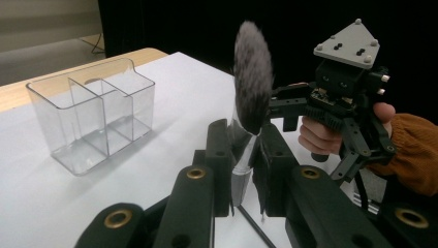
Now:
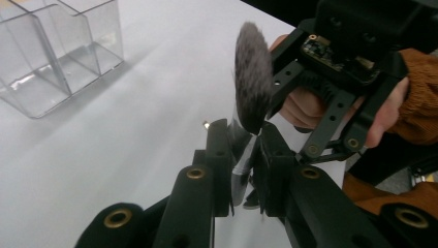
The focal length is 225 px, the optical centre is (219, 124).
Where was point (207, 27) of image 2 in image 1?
[219, 102]
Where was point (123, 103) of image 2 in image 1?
[149, 164]
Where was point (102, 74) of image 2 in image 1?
[134, 140]
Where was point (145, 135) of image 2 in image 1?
[167, 192]
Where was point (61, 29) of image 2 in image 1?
[114, 106]
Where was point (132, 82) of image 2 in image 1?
[158, 146]
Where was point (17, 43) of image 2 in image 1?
[84, 117]
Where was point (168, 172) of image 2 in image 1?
hidden
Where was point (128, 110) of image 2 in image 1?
[154, 170]
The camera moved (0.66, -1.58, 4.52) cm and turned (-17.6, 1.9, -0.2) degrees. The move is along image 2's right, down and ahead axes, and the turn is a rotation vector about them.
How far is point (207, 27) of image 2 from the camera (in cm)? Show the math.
Same point in image 1: (219, 102)
Lens distortion: small
Without the rotation = (219, 102) rotated by (17.6, -1.9, 0.2) degrees = (211, 28)
Disparity in x = 211 - 207 = 4 px, too small to triangulate
Estimated depth ≈ 38.9 cm
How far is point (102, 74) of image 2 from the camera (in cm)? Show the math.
Same point in image 1: (134, 140)
Lens distortion: small
Without the rotation = (134, 140) rotated by (17.6, -1.9, 0.2) degrees = (123, 69)
Disparity in x = 123 - 102 = 21 px
Pixels from centre = 123 - 219 = -96 px
Depth = (focal length · move right - pixels from centre · move ahead) / disparity = (225 · 0.66 - (-96) · 4.52) / 21 = (148.5 - (-433.92)) / 21 = 582.42 / 21 = 27.7 cm
